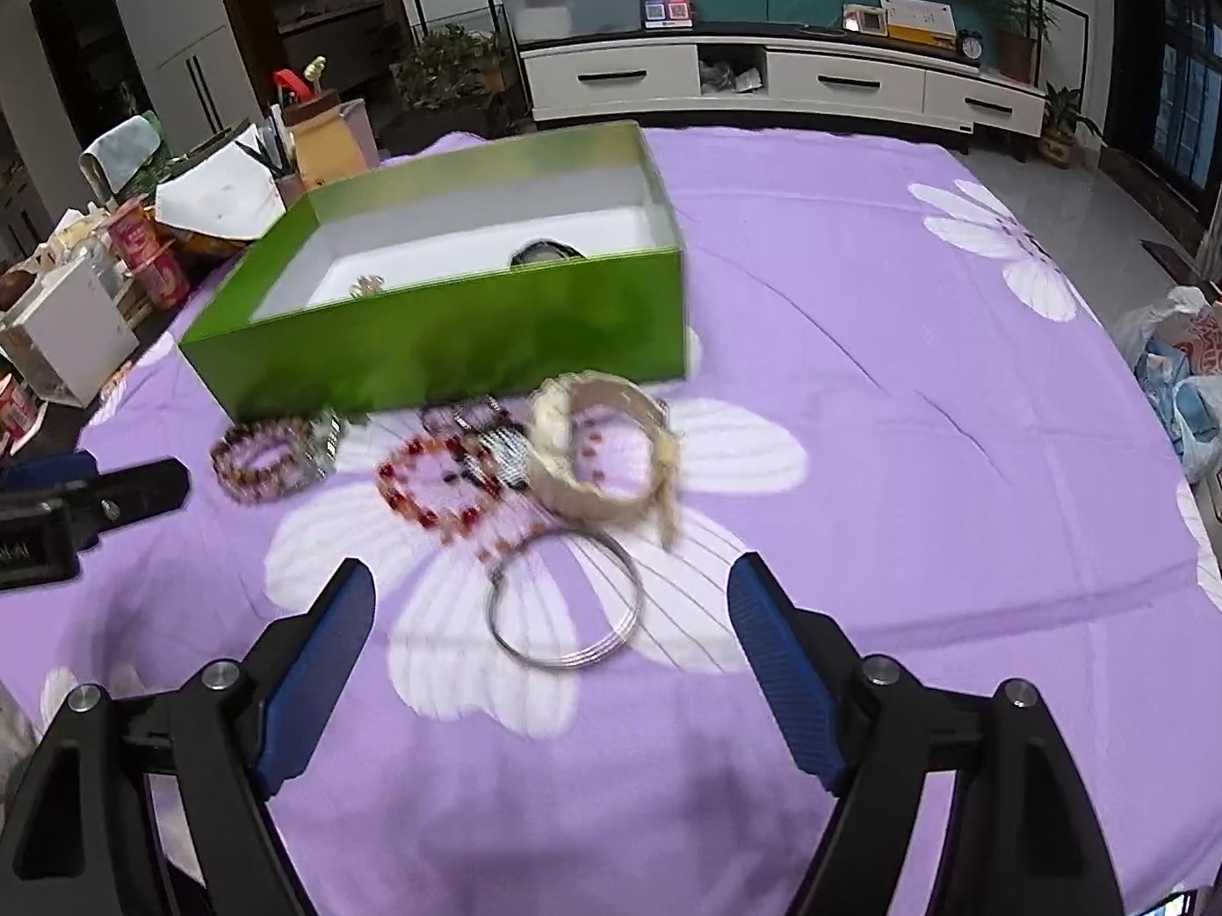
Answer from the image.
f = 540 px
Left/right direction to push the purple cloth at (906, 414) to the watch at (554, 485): left.
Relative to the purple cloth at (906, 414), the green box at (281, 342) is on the left in the image.
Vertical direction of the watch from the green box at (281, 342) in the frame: down
